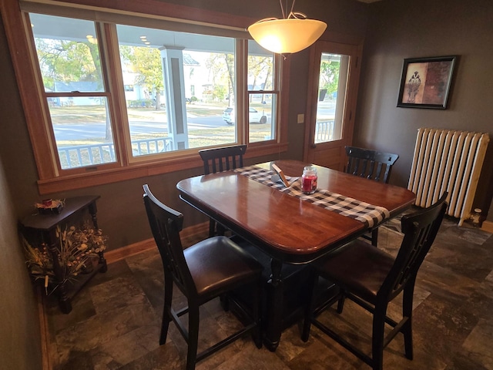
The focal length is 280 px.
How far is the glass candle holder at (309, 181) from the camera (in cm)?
188.0
